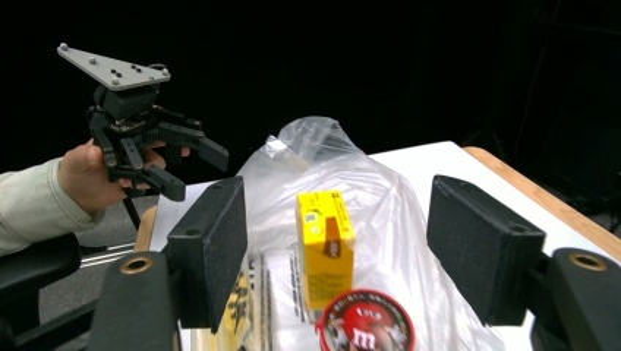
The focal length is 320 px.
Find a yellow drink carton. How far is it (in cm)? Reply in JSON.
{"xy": [324, 223], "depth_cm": 25.4}
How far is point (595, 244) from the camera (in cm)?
37.1
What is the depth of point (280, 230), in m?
0.36
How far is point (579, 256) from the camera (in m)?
0.06
